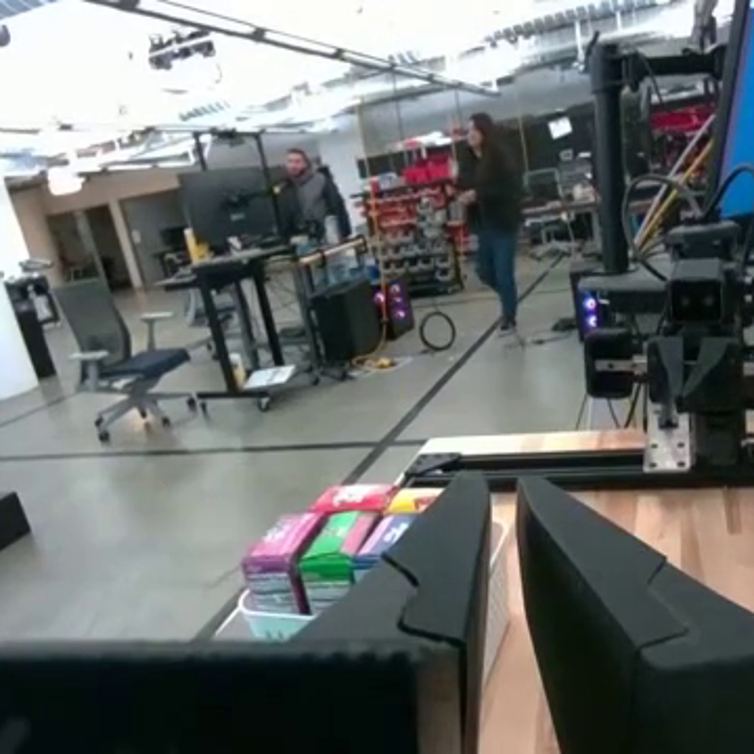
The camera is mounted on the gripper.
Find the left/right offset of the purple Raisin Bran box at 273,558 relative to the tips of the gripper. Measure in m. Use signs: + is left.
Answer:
0.130
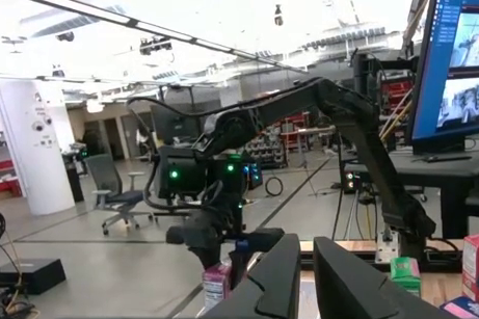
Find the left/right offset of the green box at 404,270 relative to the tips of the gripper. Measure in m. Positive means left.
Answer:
-0.173
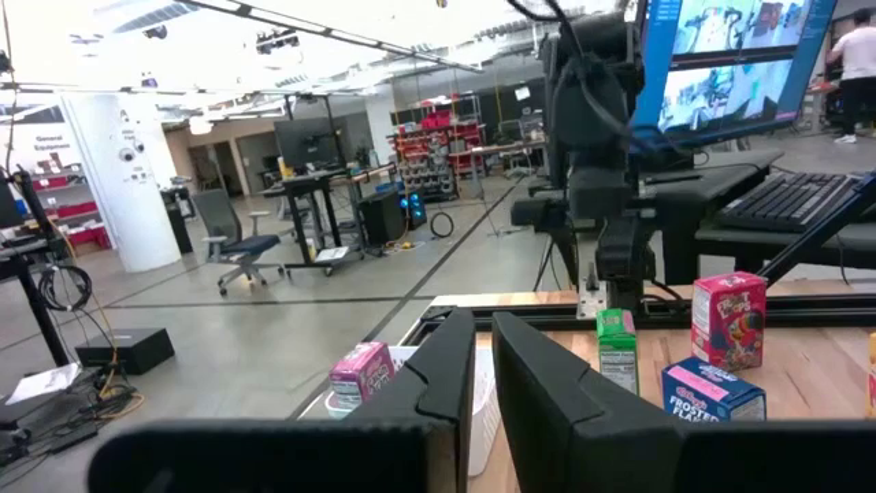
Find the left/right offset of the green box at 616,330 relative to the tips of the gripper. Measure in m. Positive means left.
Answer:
-0.174
